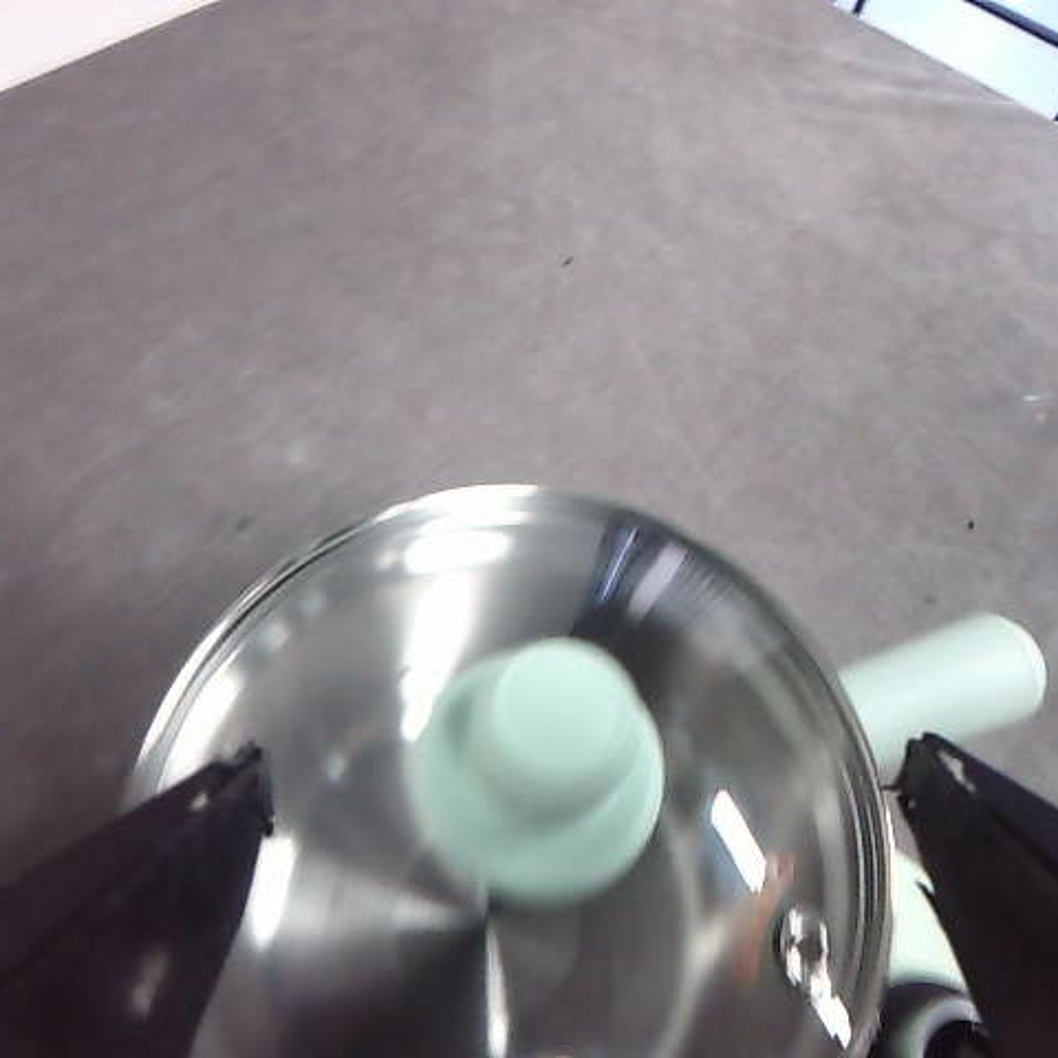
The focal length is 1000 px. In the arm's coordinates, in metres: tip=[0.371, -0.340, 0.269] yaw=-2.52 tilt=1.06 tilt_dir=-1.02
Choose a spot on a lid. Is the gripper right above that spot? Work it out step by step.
Lid: at (393, 968)
Going straight down, the gripper lands at: (548, 974)
Error right in the picture ≈ -0.029 m
Error up in the picture ≈ 0.001 m
Picture right, in the arm's axes = (cos(yaw), sin(yaw)) = (cos(-2.52), sin(-2.52)) = (-0.813, -0.582)
Picture up, in the arm's axes = (-sin(yaw), cos(yaw)) = (0.582, -0.813)
Move = error right * picture right + error up * picture up = -0.029 * (-0.813, -0.582) + 0.001 * (0.582, -0.813) = (0.024, 0.016) m
Goal = tip + move = (0.371, -0.340) + (0.024, 0.016) = (0.395, -0.324) m
Length of the move = sqrt(0.024^2 + 0.016^2) = 0.029 m
Lined up (within 0.02 m)? 0.029 >= 0.02, so no
